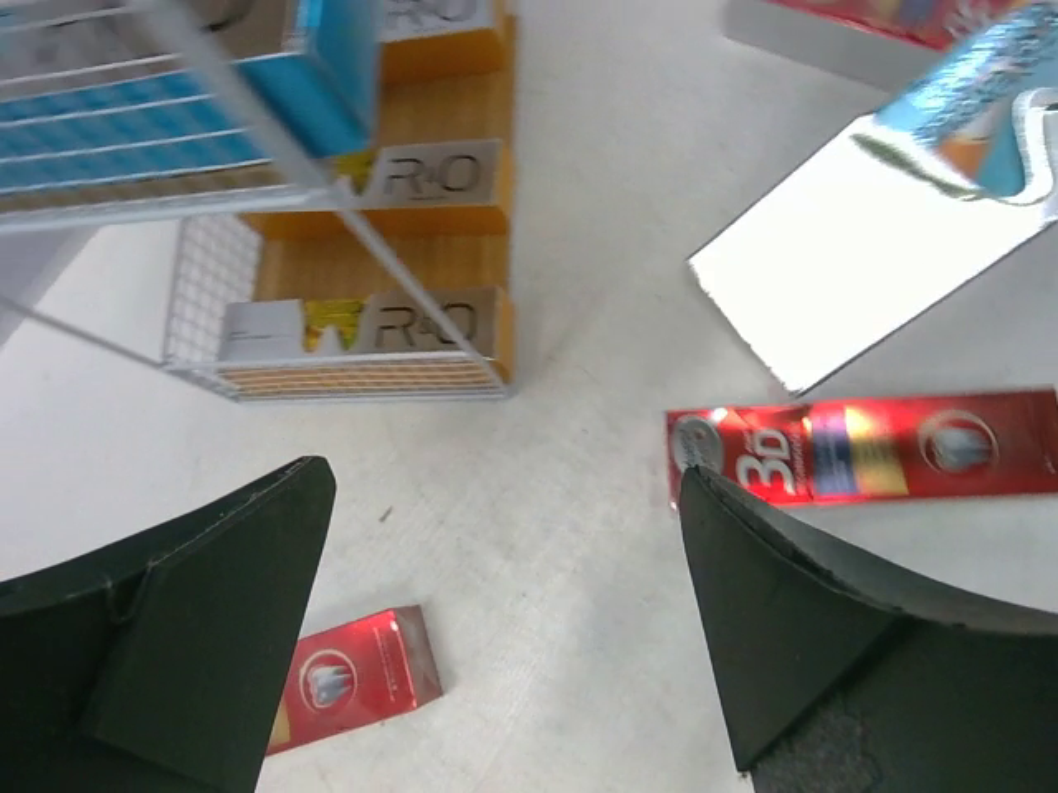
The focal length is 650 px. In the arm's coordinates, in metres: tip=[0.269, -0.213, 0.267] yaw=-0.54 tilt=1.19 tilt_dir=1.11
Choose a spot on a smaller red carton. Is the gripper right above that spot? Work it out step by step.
Smaller red carton: pixel (356, 678)
Where the gripper would land: (603, 555)
Gap right in the image ≈ -0.132 m
Gap up in the image ≈ -0.069 m
Image right, in the arm's axes = (cos(yaw), sin(yaw)) = (cos(-0.54), sin(-0.54)) = (0.858, -0.514)
Image up, in the arm's axes = (-sin(yaw), cos(yaw)) = (0.514, 0.858)
Move = gap right · image right + gap up · image up = -0.132 · (0.858, -0.514) + (-0.069) · (0.514, 0.858) = (-0.149, 0.009) m
New position = tip + move = (0.269, -0.213) + (-0.149, 0.009) = (0.120, -0.204) m
Length of the move = √((-0.149)² + 0.009²) = 0.149 m
Lined up (within 0.02 m)? 0.149 ≥ 0.02, so no
